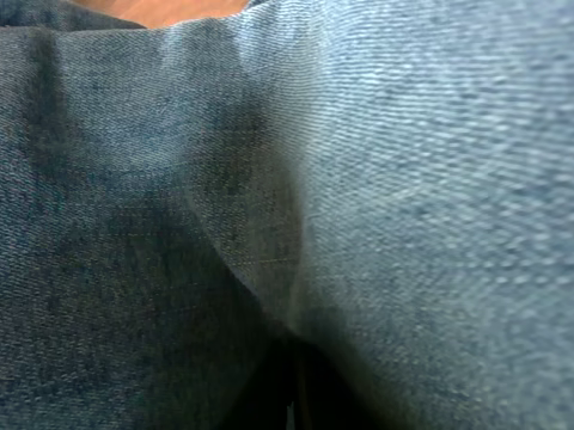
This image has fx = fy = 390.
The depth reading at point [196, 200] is 121 millimetres.
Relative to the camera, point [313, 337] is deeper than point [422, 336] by 24 millimetres.
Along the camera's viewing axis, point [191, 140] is 124 millimetres out.
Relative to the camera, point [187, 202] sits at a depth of 121 millimetres.
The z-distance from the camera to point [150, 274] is 115 millimetres.
